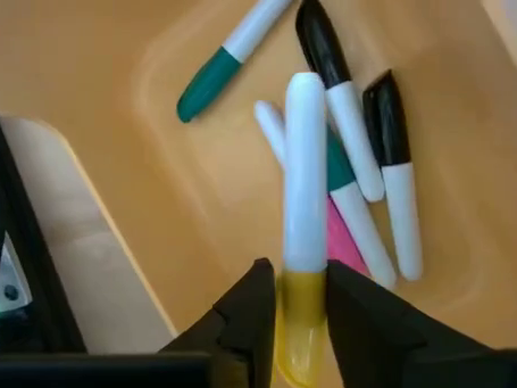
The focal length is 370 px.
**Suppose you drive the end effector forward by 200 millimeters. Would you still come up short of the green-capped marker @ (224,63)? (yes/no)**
no

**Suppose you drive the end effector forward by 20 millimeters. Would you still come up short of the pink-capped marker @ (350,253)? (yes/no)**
yes

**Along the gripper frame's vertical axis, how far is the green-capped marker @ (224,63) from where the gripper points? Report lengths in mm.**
up by 60

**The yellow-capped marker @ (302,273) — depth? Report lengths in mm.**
96

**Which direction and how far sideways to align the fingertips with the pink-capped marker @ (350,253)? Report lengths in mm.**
right by 28

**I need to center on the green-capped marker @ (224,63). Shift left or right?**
left

